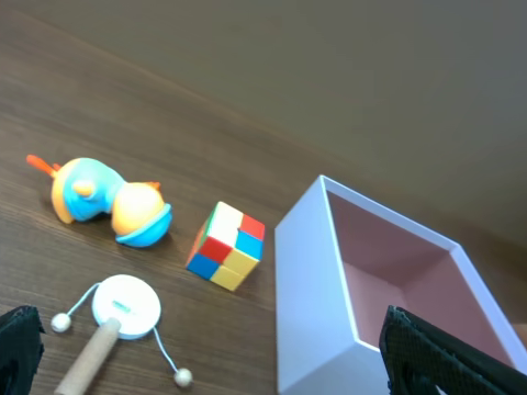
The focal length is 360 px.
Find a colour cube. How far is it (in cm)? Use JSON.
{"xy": [227, 247], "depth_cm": 29.3}
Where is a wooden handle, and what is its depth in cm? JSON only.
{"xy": [81, 373], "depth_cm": 20.9}
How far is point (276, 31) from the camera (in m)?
0.536
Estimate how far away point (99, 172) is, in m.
0.282
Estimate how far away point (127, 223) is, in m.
0.284
